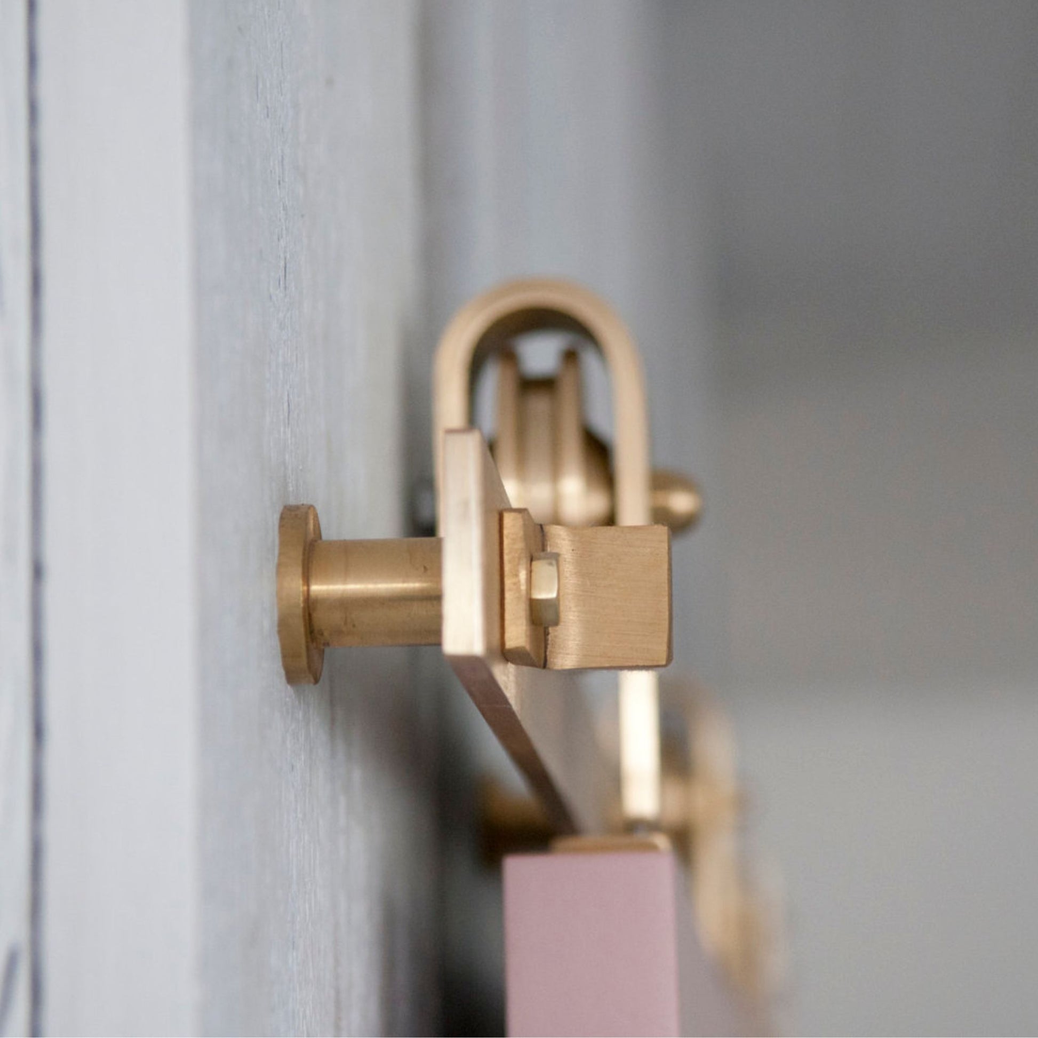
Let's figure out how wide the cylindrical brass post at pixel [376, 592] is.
It's about 1.9 cm across.
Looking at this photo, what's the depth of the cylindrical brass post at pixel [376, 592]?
It's roughly 34.0 cm from the lens.
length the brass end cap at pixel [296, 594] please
around 3.2 cm
